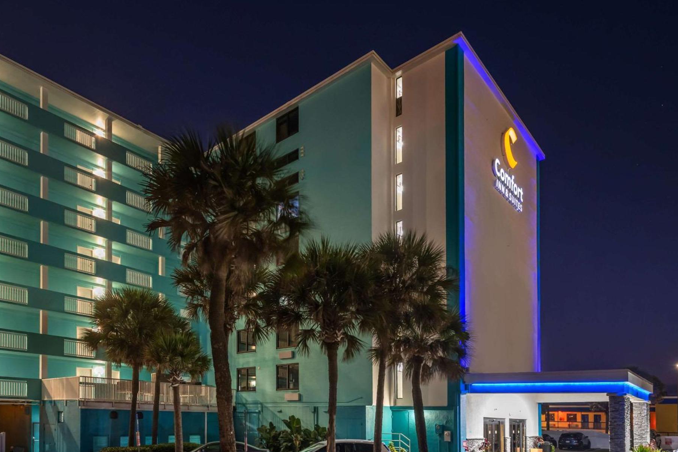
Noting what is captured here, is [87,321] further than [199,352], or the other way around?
[87,321]

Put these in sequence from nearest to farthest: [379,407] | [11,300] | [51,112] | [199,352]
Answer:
1. [379,407]
2. [199,352]
3. [11,300]
4. [51,112]

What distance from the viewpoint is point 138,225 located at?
49.4 metres

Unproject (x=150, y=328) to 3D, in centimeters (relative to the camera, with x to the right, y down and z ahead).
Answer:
(-871, 474, 3050)

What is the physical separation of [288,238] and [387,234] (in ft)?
27.8

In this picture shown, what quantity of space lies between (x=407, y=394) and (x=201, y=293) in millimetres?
16024

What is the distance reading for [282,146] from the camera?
151 feet

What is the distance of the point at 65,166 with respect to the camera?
42474 millimetres

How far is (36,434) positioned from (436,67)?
109ft

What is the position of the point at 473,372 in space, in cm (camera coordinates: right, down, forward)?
(717, 783, 3536)

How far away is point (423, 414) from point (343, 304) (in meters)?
7.74

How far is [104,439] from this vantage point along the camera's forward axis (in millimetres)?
32866

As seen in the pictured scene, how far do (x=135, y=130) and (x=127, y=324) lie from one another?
71.6ft

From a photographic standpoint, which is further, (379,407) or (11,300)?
(11,300)

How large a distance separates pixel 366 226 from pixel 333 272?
16821 mm

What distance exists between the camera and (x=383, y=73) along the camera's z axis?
40.4 m

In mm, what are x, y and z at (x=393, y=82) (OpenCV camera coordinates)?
(3397, -8860, 40879)

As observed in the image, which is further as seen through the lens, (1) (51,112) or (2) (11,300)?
(1) (51,112)

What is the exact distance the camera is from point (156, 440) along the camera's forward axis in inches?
1243

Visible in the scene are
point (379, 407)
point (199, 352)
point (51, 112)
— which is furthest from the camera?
point (51, 112)

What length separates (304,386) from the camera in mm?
39442

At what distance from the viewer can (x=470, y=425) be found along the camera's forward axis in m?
34.5

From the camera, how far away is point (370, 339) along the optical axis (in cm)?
3646
